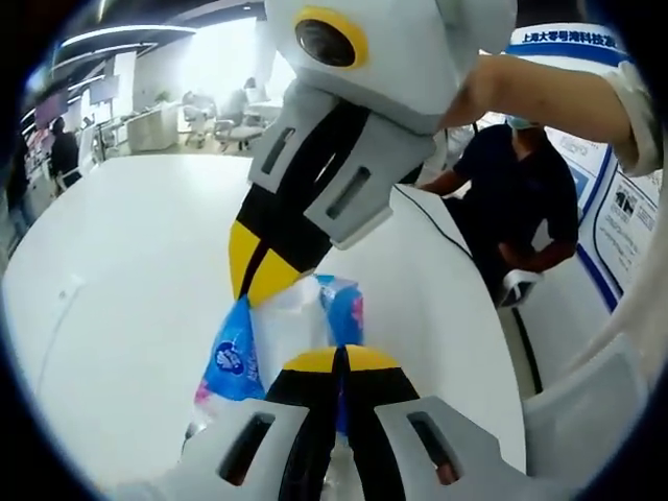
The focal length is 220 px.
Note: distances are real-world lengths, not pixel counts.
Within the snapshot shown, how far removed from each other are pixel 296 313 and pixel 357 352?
42mm

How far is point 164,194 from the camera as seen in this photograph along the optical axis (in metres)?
0.301

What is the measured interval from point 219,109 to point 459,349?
9.286 ft

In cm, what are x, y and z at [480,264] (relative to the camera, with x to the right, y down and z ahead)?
(50.2, 5.9, 68.4)

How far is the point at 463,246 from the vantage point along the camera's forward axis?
341 mm

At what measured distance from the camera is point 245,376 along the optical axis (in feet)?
0.314

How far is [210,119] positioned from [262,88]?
3.146 feet

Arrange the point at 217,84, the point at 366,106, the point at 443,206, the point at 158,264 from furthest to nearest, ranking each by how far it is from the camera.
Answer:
the point at 217,84, the point at 443,206, the point at 158,264, the point at 366,106

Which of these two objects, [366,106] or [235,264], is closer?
[366,106]

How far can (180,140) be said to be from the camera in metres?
2.716

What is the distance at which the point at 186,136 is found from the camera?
2759mm

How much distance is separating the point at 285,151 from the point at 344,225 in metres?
0.048

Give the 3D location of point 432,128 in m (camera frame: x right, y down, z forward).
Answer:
(0.036, -0.047, 0.072)

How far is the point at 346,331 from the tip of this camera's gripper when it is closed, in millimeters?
6

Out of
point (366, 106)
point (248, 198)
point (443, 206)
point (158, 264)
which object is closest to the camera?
point (366, 106)

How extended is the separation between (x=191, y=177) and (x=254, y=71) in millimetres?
4193

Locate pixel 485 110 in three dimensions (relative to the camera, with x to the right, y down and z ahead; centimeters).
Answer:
(8.1, -7.8, 8.6)

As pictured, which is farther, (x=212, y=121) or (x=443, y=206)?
(x=212, y=121)

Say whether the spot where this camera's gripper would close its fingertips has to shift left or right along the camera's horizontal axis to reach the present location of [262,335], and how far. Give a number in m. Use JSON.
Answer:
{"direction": "left", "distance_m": 0.043}

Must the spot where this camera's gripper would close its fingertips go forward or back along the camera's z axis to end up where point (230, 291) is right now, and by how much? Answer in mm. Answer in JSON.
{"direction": "forward", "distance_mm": 73}

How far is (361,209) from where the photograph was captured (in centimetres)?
9.3

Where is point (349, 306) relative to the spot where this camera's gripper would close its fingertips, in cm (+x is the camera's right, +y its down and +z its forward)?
(0.7, -1.5, 0.7)

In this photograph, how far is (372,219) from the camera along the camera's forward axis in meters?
0.093

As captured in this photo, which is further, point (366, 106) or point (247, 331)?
point (247, 331)

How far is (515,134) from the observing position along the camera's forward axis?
0.556m

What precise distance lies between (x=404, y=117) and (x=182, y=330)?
0.740ft

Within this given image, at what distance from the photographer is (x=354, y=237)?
0.097 metres
